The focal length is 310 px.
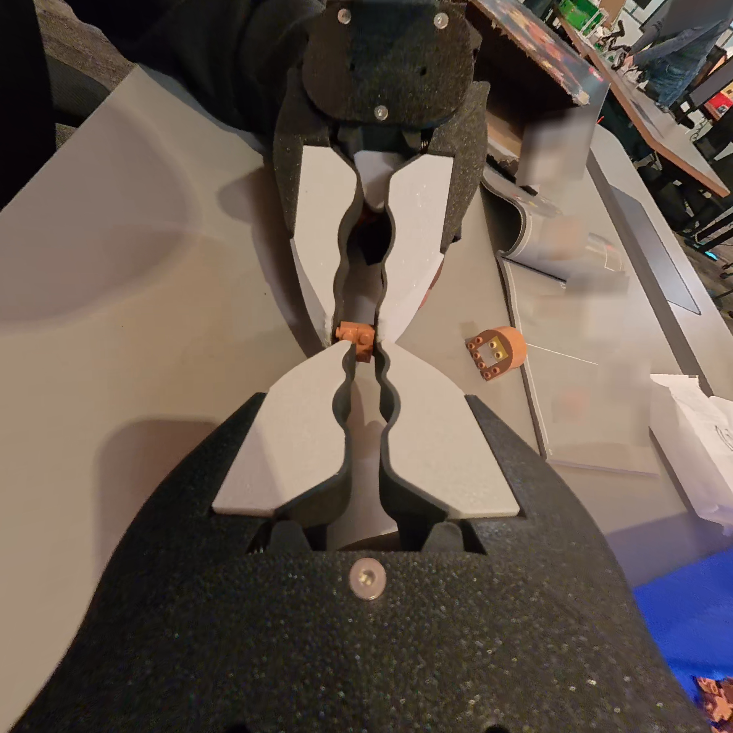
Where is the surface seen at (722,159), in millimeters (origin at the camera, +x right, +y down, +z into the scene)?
(2635, -1532, 2279)

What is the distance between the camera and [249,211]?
8.03 inches

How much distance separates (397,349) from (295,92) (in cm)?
12.5

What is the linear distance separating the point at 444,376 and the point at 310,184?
4.19 inches

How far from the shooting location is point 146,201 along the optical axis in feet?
0.584

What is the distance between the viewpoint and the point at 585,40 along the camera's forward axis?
2.351 metres

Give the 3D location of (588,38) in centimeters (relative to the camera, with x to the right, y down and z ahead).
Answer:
(175.8, -259.9, 243.9)

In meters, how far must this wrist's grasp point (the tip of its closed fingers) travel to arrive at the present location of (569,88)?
0.467

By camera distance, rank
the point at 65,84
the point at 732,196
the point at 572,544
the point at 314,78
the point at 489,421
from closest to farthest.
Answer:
1. the point at 572,544
2. the point at 489,421
3. the point at 314,78
4. the point at 65,84
5. the point at 732,196

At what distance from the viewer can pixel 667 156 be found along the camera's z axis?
172.1 cm

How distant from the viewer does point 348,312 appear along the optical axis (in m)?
0.201

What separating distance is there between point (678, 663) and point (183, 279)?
0.260m

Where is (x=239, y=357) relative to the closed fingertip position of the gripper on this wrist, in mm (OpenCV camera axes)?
(-66, 5, 17)

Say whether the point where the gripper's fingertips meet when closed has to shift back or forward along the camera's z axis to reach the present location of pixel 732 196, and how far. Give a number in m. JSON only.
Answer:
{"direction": "forward", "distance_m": 1.950}

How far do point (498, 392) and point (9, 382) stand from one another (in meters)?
0.257

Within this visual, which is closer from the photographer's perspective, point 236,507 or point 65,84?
point 236,507

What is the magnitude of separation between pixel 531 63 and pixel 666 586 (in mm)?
593

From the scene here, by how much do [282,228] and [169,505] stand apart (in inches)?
7.50

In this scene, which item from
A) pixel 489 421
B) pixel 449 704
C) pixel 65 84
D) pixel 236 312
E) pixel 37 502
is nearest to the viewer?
pixel 449 704

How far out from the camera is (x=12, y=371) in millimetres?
123

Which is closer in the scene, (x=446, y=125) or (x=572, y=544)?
(x=572, y=544)

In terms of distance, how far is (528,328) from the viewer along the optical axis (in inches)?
10.33

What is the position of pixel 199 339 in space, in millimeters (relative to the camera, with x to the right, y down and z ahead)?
(-85, -14, 157)

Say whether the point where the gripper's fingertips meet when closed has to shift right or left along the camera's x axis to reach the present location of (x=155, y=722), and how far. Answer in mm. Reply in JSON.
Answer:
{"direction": "left", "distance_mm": 25}

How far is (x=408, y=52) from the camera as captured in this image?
128 millimetres

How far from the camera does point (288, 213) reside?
0.141 metres

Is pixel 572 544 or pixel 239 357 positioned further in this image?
pixel 239 357
